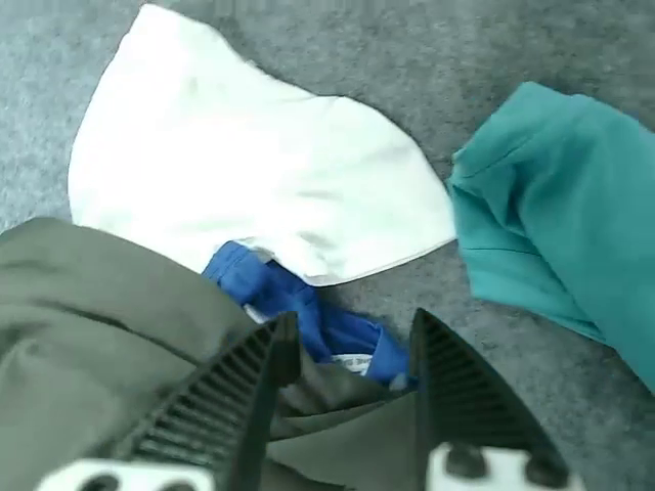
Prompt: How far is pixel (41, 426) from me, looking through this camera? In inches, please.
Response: around 6.9 inches

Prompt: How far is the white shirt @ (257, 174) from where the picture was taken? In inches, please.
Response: around 9.9 inches

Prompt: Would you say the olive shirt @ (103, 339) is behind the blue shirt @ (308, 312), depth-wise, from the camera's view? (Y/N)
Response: N

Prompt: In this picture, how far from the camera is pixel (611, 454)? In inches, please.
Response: around 9.9 inches

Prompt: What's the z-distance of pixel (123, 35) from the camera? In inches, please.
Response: around 11.0 inches

